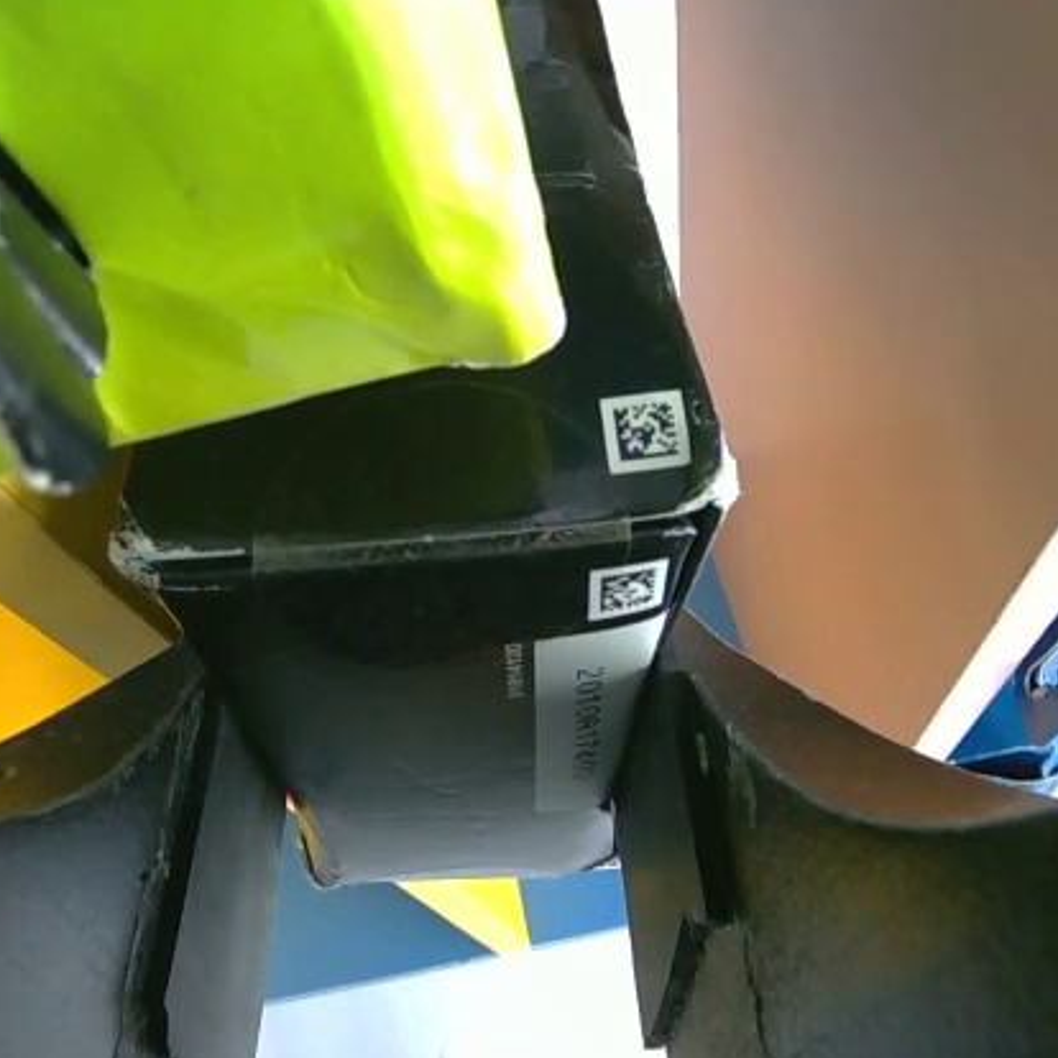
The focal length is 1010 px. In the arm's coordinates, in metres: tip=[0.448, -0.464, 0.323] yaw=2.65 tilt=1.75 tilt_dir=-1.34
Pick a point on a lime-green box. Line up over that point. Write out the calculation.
Lime-green box: at (221, 131)
Going straight down, the gripper lands at: (453, 588)
Error right in the image ≈ -0.049 m
Error up in the image ≈ -0.095 m (measured in the arm's xy plane; from this camera angle, the point appears above the landing spot)
Image right, in the arm's axes = (cos(yaw), sin(yaw)) = (cos(2.65), sin(2.65)) = (-0.882, 0.472)
Image up, in the arm's axes = (-sin(yaw), cos(yaw)) = (-0.472, -0.882)
Move = error right · image right + error up · image up = -0.049 · (-0.882, 0.472) + (-0.095) · (-0.472, -0.882) = (0.088, 0.061) m
New position = tip + move = (0.448, -0.464) + (0.088, 0.061) = (0.536, -0.403) m
Distance to move = √(0.088² + 0.061²) = 0.107 m
Already lined up (within 0.02 m)? 0.107 ≥ 0.02, so no
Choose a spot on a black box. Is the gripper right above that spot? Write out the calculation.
Black box: at (425, 688)
Going straight down, the gripper lands at: (453, 588)
Error right in the image ≈ -0.004 m
Error up in the image ≈ -0.051 m
Image right, in the arm's axes = (cos(yaw), sin(yaw)) = (cos(2.65), sin(2.65)) = (-0.882, 0.472)
Image up, in the arm's axes = (-sin(yaw), cos(yaw)) = (-0.472, -0.882)
Move = error right · image right + error up · image up = -0.004 · (-0.882, 0.472) + (-0.051) · (-0.472, -0.882) = (0.028, 0.043) m
New position = tip + move = (0.448, -0.464) + (0.028, 0.043) = (0.476, -0.421) m
Distance to move = √(0.028² + 0.043²) = 0.051 m
Lined up (within 0.02 m)? 0.051 ≥ 0.02, so no
